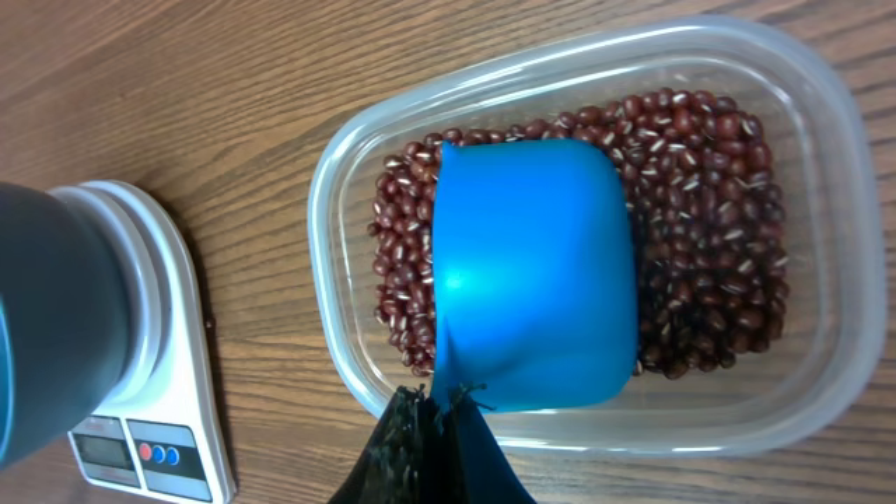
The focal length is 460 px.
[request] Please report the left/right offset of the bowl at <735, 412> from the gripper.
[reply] right by 3.1 inches
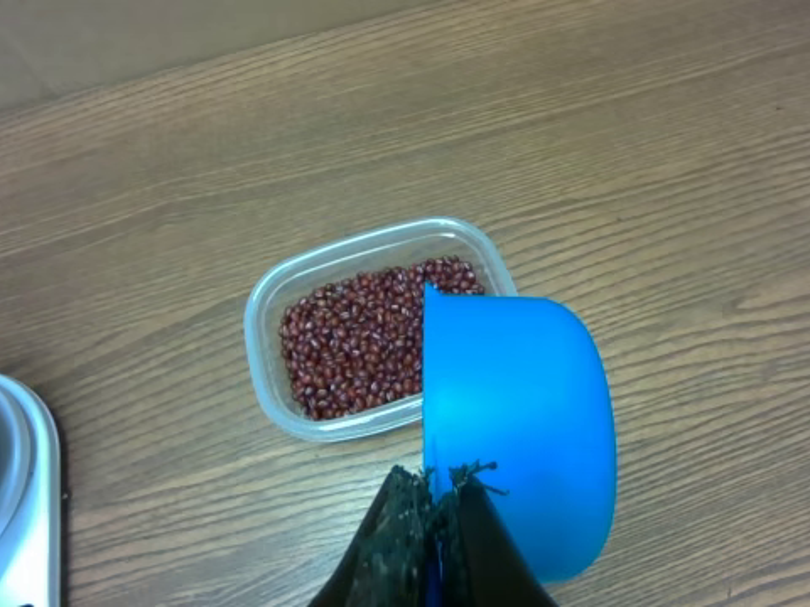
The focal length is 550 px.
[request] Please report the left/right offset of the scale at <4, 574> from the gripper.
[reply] left by 10.2 inches
